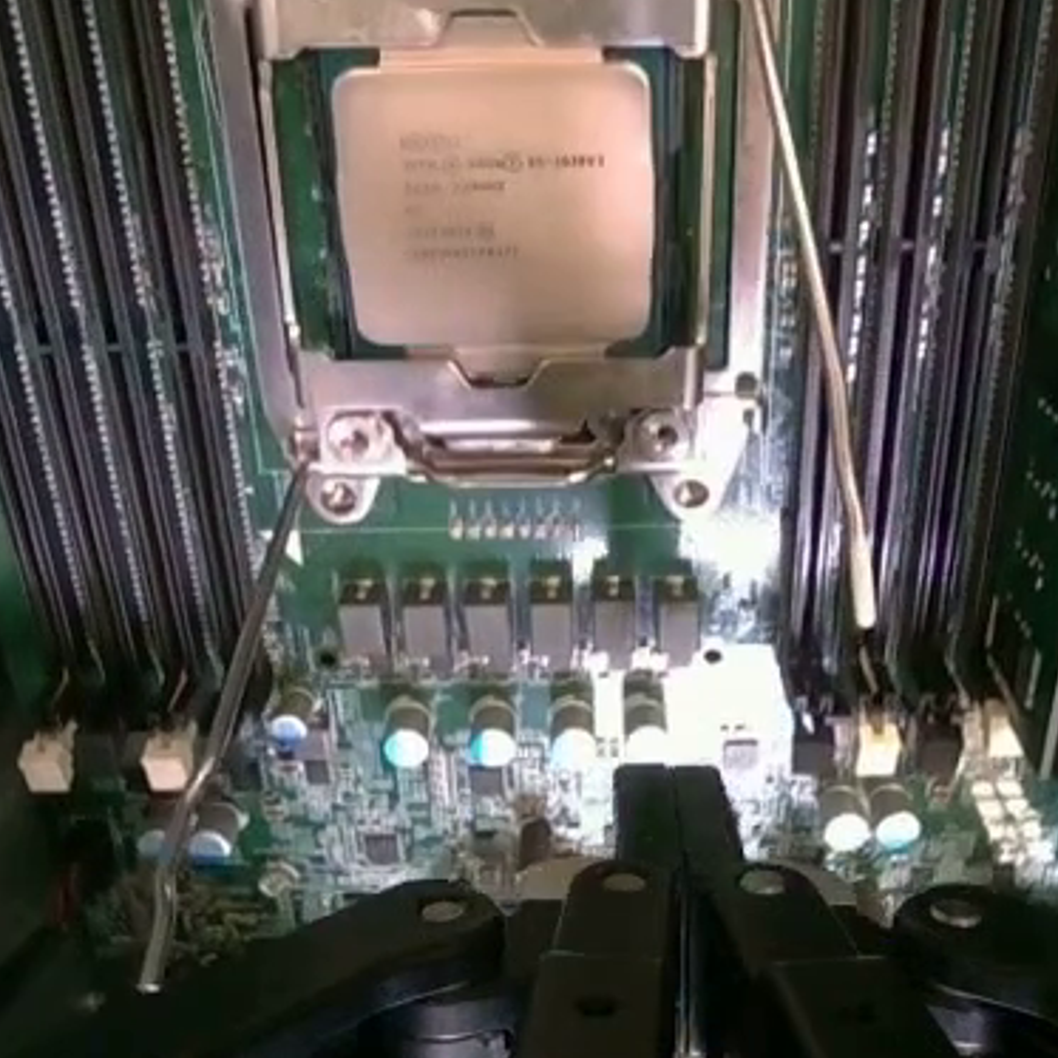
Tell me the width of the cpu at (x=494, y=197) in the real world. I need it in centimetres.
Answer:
4.4
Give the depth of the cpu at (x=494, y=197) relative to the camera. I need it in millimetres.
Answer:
153
